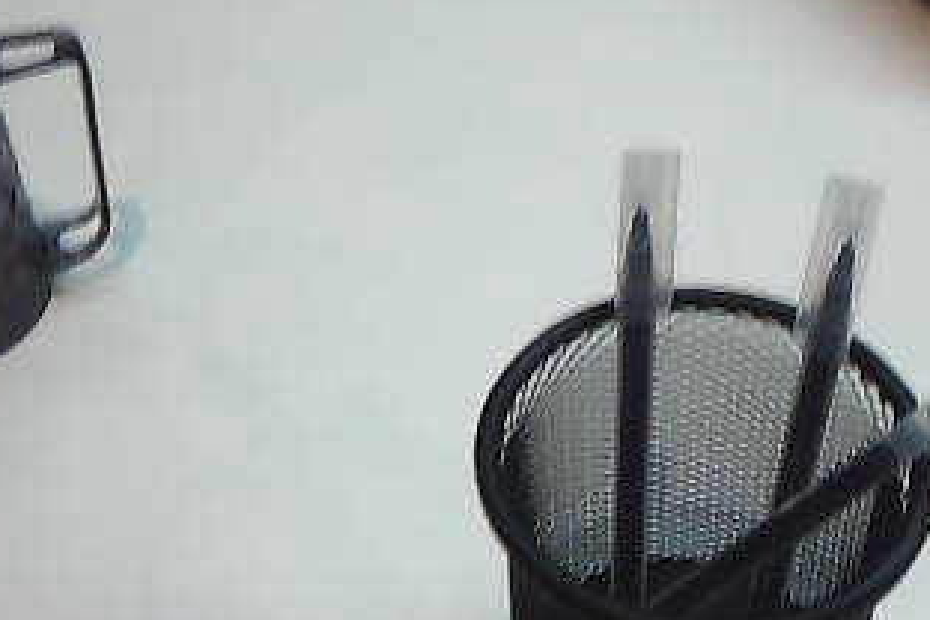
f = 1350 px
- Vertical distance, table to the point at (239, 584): 0 in
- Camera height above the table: 12 in
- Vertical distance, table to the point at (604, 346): 4 in
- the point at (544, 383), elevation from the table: 4 in
